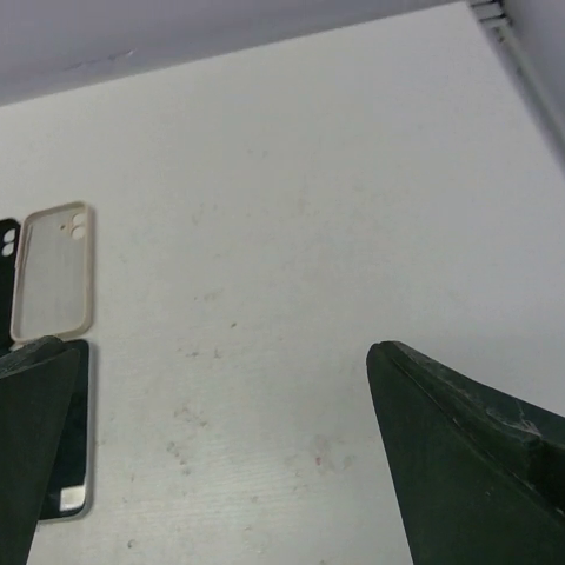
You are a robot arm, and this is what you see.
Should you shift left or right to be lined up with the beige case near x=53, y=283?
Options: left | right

left

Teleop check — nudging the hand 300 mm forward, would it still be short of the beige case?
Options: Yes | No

No

